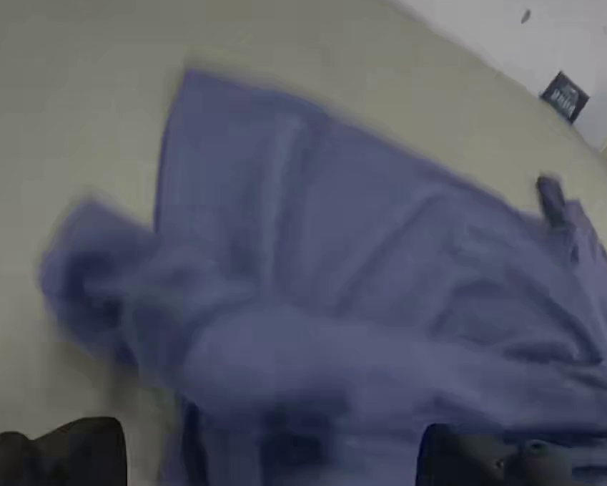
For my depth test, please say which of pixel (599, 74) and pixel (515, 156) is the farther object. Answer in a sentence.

My answer is pixel (599, 74).

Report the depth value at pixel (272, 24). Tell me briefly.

Roughly 0.426 metres from the viewpoint.

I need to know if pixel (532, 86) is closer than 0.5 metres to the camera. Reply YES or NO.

NO

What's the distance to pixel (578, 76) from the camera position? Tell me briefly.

Around 1.085 metres.

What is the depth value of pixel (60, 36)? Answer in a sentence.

The depth is 0.255 metres.

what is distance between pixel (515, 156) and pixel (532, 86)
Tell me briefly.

Roughly 0.823 metres.

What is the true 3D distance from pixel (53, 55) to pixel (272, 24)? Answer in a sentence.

They're about 0.262 metres apart.

